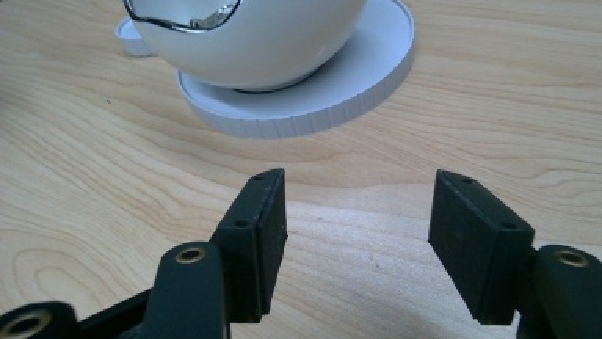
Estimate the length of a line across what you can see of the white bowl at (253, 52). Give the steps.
Real size ≈ 9.9 cm
Edge pixels: (148, 43), (342, 43)
Size in pixels = 342 - 148 = 194 px
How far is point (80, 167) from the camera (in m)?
0.21
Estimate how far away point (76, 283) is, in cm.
16.4
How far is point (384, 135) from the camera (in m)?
0.19
